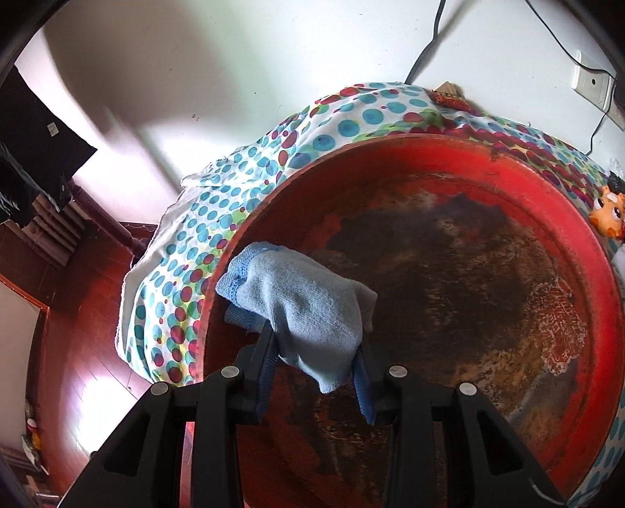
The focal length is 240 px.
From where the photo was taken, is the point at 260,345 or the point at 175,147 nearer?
the point at 260,345

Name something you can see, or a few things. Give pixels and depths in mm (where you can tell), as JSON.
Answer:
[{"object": "big round red tray", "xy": [545, 186]}, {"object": "rolled light-blue cloth", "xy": [301, 309], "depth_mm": 105}, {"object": "floor", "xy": [78, 313]}]

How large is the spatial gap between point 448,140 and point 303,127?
0.603 feet

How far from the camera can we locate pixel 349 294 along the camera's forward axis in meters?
0.107

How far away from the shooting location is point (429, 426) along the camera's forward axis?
0.163 ft

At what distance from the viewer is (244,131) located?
448 millimetres

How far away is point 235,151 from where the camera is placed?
1.611ft

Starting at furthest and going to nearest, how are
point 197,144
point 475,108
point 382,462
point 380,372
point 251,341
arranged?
point 197,144
point 475,108
point 251,341
point 382,462
point 380,372

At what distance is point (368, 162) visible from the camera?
0.185 m

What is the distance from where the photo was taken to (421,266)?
0.157 metres

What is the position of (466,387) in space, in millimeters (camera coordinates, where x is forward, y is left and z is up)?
(62, -53, -42)

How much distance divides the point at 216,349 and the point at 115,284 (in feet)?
4.696

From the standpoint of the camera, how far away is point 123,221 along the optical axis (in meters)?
1.144

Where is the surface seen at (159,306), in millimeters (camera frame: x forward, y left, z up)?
(305, 226, -62)

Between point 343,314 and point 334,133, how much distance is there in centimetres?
21.6

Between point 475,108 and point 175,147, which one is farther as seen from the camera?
point 175,147

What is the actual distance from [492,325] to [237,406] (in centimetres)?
15.7

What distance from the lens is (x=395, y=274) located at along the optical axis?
0.516 ft
